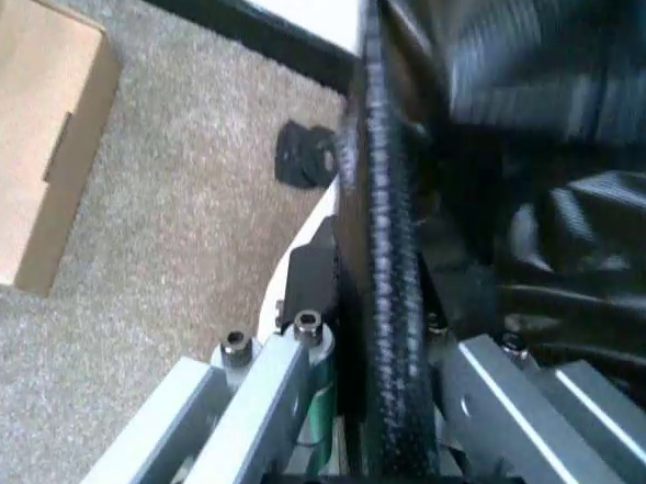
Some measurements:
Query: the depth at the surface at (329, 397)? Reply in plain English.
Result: The z-distance from the camera to the surface at (329, 397) is 96 mm.
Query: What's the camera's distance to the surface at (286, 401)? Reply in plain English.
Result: The surface at (286, 401) appears at a camera distance of 76 mm.
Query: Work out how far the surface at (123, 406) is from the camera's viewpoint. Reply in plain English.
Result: The surface at (123, 406) lies at roughly 318 mm from the camera.
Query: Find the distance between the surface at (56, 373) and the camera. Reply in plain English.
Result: In this image, the depth of the surface at (56, 373) is roughly 308 mm.
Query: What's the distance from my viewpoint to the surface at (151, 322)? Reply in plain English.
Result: The distance from the camera to the surface at (151, 322) is 342 mm.
